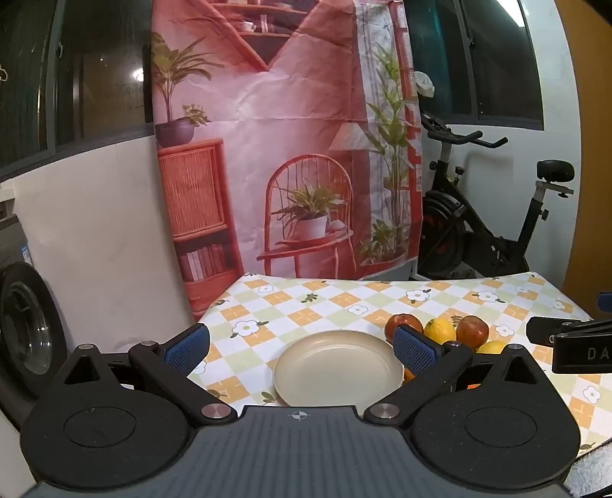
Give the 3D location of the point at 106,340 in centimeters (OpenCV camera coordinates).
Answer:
(-90.6, 38.2, 108.2)

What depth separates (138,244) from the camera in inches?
41.92

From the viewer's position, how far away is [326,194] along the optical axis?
1133mm

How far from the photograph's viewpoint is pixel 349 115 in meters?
1.080

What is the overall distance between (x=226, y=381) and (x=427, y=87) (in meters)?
1.996

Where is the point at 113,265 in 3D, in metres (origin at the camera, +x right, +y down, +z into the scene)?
(-0.792, 0.026, 1.031)

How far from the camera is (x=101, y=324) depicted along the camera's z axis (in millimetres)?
1054

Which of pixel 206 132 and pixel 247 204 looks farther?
pixel 247 204

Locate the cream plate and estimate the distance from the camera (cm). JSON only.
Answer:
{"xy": [338, 370], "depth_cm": 43.0}

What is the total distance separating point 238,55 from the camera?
784 mm

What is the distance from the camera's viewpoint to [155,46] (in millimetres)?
636

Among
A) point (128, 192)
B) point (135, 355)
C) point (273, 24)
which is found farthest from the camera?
point (128, 192)

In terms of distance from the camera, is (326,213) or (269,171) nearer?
(269,171)

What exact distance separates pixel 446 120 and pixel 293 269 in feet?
4.926

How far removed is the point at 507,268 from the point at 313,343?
122.7 cm

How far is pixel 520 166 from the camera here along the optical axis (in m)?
1.168

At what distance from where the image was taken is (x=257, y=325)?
57.7 centimetres

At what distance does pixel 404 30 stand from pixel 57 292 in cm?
210.7
